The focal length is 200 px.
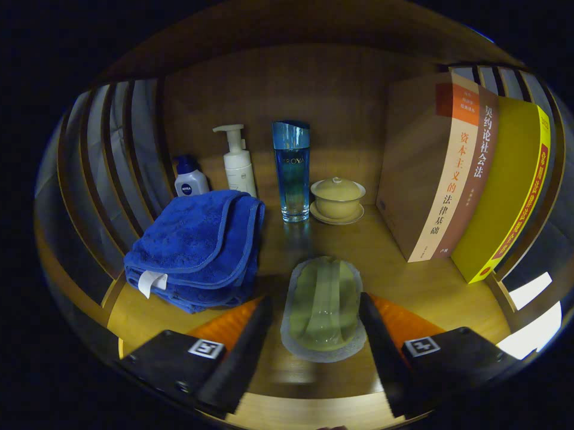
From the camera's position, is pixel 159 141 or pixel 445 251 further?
pixel 159 141

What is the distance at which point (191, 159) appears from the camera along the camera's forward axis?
332mm

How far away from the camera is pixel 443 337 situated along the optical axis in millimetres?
50

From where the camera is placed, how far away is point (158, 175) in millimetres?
327

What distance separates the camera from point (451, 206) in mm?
167

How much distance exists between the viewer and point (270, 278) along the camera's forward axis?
0.769 ft

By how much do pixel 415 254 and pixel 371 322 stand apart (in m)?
0.168

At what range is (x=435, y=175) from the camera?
0.160 meters

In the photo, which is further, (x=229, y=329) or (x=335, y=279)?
(x=335, y=279)

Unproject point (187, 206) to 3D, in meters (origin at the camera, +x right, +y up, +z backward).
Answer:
(-0.140, 0.014, -0.250)

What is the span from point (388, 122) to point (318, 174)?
0.552ft

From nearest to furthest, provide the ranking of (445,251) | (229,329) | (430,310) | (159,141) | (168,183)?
(229,329) < (430,310) < (445,251) < (159,141) < (168,183)

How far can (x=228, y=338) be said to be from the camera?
83mm

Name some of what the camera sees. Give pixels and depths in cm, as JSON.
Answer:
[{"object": "books", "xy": [463, 179], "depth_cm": 14.4}]

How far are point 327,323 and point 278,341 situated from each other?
71 mm

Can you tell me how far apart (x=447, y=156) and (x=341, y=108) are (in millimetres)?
208

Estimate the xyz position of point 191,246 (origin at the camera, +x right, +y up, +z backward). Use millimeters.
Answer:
(-107, -38, -198)

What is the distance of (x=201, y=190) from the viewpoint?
0.343 meters
